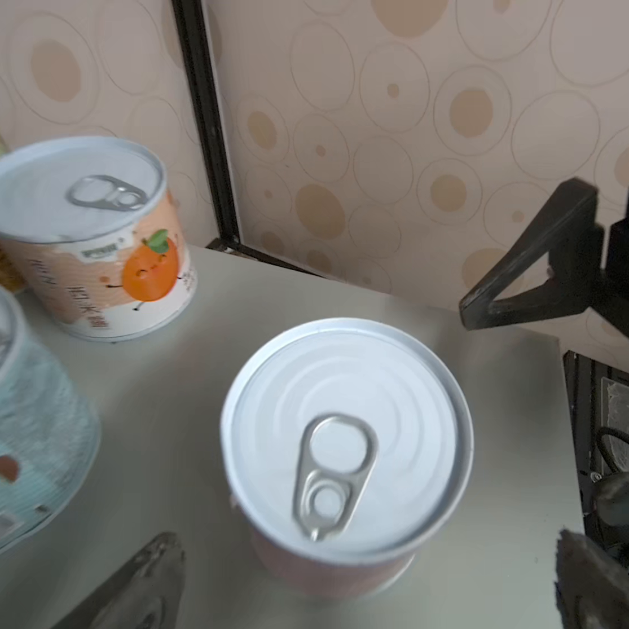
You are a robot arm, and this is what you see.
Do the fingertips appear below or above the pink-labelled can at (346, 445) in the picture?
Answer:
below
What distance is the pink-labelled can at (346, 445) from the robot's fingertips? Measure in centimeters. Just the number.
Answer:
2.7
